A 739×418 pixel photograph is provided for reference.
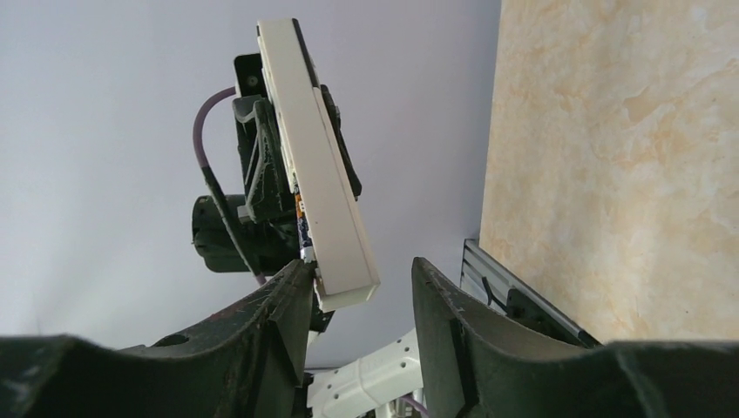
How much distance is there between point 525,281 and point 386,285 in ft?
1.007

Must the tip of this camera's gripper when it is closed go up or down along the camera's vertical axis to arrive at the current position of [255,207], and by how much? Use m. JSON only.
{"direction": "up", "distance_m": 0.023}

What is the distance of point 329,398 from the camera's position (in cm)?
48.4

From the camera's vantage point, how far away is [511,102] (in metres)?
0.590

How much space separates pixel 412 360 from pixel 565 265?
0.720 feet

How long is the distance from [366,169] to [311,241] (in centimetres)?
58.3

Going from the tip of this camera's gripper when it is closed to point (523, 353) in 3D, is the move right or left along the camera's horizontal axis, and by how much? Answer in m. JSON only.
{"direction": "right", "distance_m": 0.028}

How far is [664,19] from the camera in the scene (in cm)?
32.2

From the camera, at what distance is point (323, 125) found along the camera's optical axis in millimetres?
167

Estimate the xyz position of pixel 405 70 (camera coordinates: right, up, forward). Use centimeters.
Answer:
(6.6, 25.8, 69.0)

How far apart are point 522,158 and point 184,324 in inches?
27.58

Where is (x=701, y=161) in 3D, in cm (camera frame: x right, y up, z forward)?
(25.8, 3.9, 29.0)

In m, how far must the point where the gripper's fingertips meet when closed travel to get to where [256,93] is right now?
0.213

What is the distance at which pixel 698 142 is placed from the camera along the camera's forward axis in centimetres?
29.2

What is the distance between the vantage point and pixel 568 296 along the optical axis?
451 millimetres

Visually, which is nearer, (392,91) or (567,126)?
(567,126)

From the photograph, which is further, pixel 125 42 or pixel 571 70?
pixel 125 42

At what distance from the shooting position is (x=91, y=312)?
727mm

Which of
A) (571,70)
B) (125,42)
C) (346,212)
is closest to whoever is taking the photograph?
(346,212)

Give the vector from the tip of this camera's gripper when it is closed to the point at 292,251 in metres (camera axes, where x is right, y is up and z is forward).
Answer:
(-0.068, -0.016, 0.202)

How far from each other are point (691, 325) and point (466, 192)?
1.575ft

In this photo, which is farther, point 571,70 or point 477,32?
point 477,32

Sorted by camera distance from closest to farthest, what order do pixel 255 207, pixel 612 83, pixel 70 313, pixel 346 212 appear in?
pixel 346 212 → pixel 255 207 → pixel 612 83 → pixel 70 313

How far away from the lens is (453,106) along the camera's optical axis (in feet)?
2.342

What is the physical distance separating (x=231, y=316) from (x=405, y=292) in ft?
2.387

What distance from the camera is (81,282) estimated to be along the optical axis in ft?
2.334

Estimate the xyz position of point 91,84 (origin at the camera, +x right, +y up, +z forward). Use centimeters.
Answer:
(-47.5, 21.7, 63.4)
